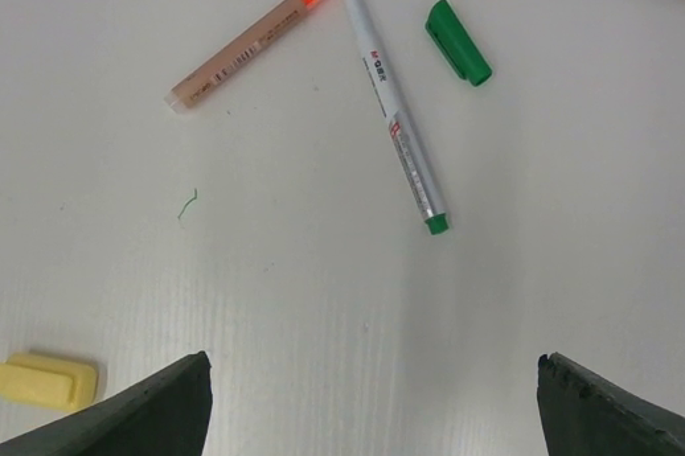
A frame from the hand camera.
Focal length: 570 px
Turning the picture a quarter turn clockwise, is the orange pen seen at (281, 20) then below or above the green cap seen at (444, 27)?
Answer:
above
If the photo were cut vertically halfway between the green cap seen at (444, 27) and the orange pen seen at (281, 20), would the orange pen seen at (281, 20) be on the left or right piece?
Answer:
left
